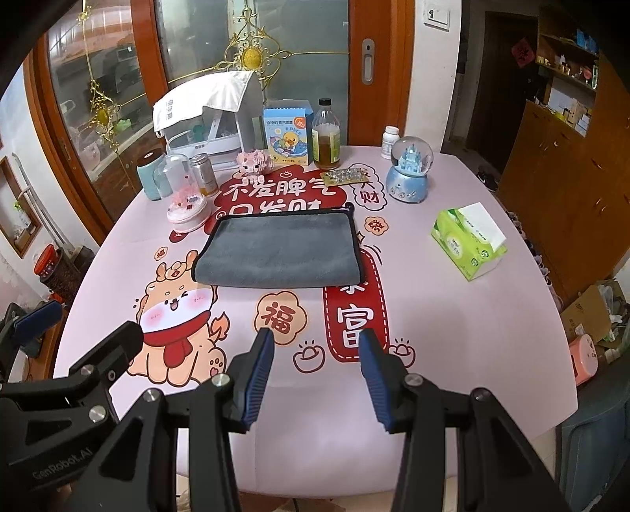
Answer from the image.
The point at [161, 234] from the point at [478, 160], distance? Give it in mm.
3372 mm

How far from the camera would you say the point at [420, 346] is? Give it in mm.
324 mm

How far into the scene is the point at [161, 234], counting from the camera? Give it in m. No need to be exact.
0.50 m

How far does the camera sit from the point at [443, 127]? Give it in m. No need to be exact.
0.66 m

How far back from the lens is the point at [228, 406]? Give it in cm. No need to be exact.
7 cm

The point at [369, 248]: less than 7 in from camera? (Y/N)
N

